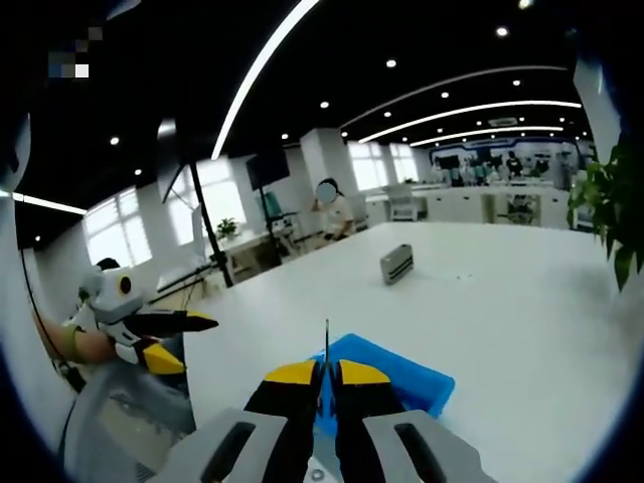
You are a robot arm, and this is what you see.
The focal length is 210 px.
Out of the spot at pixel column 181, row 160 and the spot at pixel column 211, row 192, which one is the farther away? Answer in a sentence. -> Of the two, the spot at pixel column 181, row 160 and the spot at pixel column 211, row 192, the farther is the spot at pixel column 211, row 192.
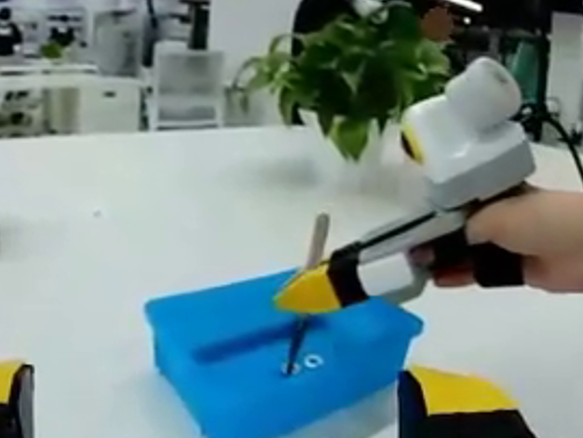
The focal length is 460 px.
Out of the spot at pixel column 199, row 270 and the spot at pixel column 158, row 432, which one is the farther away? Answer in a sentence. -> Of the two, the spot at pixel column 199, row 270 and the spot at pixel column 158, row 432, the farther is the spot at pixel column 199, row 270.
